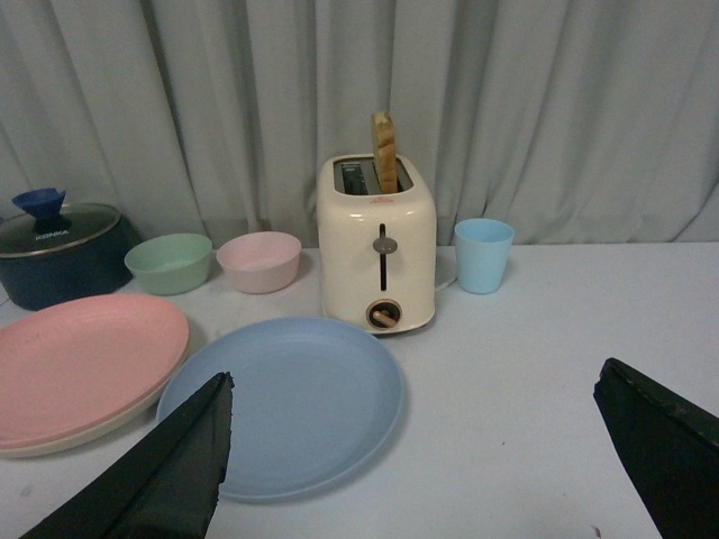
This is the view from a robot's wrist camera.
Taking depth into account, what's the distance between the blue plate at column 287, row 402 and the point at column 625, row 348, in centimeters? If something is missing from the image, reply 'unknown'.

37.7 centimeters.

